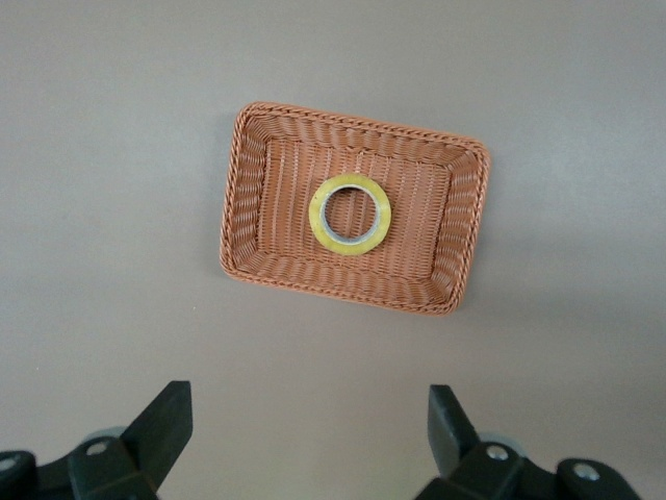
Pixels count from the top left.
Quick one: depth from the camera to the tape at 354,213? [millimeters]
Depth: 604 millimeters.

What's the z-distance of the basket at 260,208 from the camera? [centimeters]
60.8 centimeters, roughly.

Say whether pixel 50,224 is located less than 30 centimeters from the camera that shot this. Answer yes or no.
No.

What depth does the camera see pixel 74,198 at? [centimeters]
Maybe 62.5 centimeters.

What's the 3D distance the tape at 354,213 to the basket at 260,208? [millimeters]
Just about 141 millimeters.

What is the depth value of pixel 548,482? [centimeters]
The depth is 10.0 centimeters.

